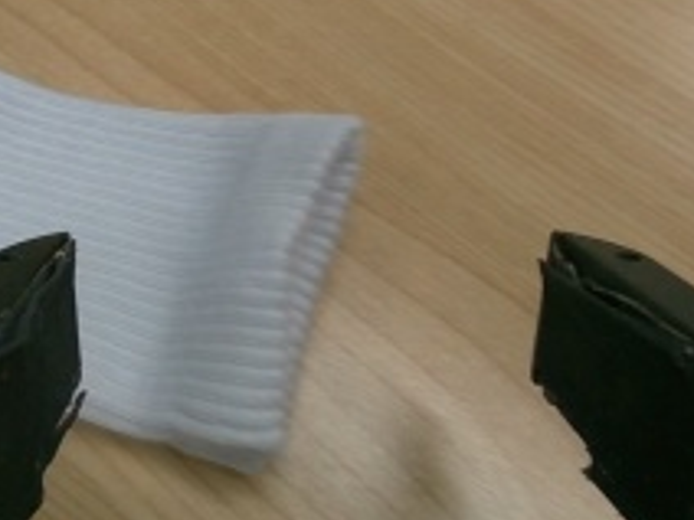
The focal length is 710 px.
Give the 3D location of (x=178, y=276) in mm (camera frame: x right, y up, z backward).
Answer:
(-35, -3, -146)

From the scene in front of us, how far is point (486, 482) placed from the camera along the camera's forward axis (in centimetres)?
14.4

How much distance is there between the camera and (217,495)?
5.39 inches

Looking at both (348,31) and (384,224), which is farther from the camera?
(348,31)

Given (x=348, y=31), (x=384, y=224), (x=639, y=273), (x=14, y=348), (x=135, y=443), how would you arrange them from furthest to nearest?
(x=348, y=31) → (x=384, y=224) → (x=135, y=443) → (x=639, y=273) → (x=14, y=348)

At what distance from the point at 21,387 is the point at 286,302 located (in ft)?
0.213

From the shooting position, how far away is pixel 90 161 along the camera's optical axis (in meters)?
0.156

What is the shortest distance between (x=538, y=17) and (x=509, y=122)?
3.7 cm

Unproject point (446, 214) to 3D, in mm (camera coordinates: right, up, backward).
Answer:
(22, 11, -168)

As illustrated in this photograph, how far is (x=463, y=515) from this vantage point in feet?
0.463

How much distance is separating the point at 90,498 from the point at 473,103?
0.128 meters

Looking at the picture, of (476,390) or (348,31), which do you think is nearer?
(476,390)

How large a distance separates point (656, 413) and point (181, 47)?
145 mm

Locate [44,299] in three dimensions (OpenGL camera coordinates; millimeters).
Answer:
(-35, -5, -78)

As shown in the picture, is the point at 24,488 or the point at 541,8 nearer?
the point at 24,488

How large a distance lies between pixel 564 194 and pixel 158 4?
0.379 ft

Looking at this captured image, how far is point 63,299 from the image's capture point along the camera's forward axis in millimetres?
85

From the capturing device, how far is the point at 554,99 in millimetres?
185

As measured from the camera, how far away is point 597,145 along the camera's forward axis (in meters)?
0.181

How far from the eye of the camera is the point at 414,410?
0.148 m

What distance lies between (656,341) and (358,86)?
11.7cm

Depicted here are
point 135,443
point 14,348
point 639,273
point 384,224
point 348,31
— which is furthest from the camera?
point 348,31

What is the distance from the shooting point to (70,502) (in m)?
0.133
